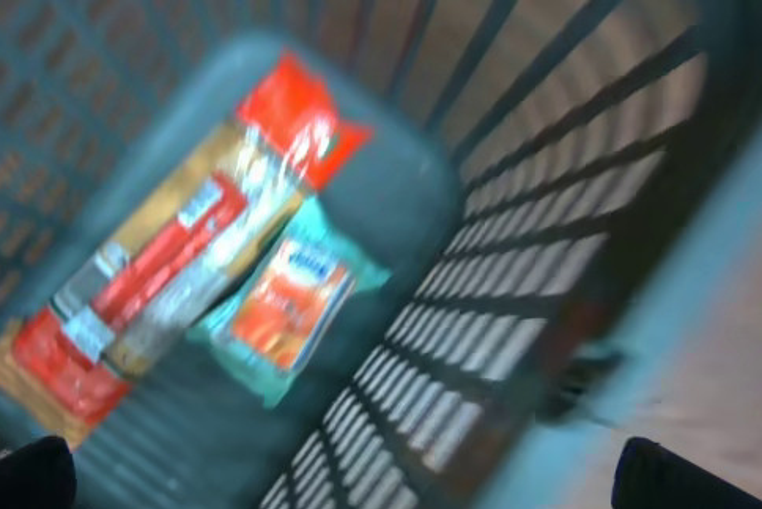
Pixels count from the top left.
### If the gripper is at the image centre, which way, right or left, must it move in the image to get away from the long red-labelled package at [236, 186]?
right

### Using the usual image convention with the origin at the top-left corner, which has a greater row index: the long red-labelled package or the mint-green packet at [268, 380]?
the mint-green packet

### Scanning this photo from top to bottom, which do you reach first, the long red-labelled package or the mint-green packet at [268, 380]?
the long red-labelled package

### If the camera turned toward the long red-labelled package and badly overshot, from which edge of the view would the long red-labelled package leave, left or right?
right

